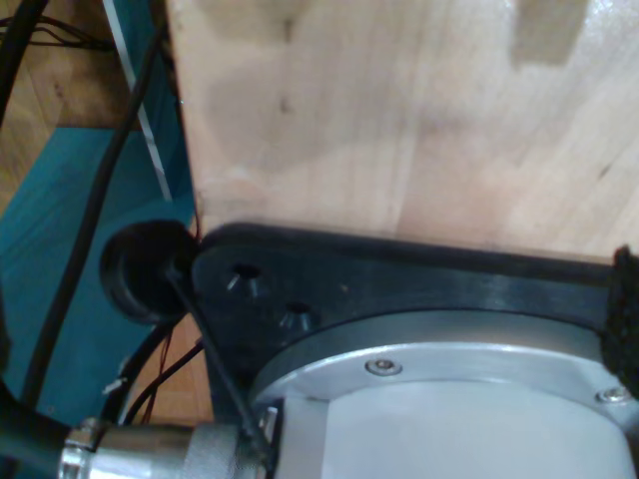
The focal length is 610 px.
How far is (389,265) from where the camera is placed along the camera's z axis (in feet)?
0.41

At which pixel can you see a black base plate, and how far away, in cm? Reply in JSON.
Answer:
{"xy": [399, 289], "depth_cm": 12.9}

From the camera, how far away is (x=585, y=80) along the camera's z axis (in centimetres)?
9.5

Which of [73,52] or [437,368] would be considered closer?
[437,368]

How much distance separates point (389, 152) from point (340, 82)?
0.054ft

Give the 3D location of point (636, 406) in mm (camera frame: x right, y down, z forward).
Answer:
(72, 37, 138)

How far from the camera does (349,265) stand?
125 mm

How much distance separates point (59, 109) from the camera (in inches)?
39.49

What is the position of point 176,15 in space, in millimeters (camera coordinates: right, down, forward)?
(-22, -35, 94)

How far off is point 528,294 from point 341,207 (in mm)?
43

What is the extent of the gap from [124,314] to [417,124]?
7.9 cm

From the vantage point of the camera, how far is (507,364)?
0.426ft

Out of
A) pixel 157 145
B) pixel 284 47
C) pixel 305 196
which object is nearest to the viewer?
pixel 284 47

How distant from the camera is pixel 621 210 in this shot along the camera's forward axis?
0.11 metres

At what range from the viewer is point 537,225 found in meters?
0.12

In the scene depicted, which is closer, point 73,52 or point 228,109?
point 228,109

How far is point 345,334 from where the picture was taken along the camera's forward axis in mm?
138

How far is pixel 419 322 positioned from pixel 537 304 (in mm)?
24
